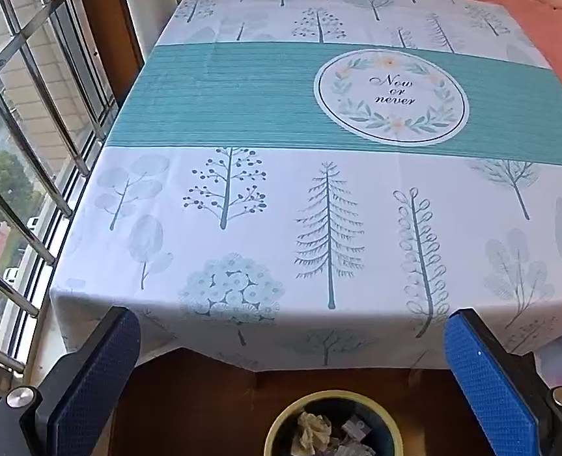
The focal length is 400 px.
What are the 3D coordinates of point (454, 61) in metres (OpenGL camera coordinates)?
(0.298, 0.282, -0.599)

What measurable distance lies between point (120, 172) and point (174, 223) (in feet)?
0.370

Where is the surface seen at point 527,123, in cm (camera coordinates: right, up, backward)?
(37.7, 15.5, -51.4)

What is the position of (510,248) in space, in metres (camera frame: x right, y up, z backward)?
(0.256, -0.026, -0.398)

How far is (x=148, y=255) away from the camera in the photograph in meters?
0.405

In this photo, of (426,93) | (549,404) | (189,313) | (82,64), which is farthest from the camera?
(82,64)

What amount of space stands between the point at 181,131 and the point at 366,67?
30.1cm

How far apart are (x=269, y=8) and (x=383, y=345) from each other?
643 millimetres

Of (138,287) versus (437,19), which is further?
(437,19)

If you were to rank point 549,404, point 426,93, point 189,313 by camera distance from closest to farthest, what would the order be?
point 549,404 → point 189,313 → point 426,93

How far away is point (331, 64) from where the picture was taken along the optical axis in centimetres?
58.5

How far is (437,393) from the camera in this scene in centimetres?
92.5

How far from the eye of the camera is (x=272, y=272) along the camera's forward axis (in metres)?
0.393

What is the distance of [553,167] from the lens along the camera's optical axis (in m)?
0.463

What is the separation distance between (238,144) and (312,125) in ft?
0.328

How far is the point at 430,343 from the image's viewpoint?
412 millimetres

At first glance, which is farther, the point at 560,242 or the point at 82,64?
the point at 82,64

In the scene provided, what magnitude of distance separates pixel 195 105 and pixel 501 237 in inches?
17.08

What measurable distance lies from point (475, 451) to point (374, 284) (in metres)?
0.798

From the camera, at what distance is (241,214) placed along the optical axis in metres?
0.431

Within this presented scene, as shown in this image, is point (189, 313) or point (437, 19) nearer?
point (189, 313)

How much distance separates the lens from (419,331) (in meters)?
0.390

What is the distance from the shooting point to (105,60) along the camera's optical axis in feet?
3.104
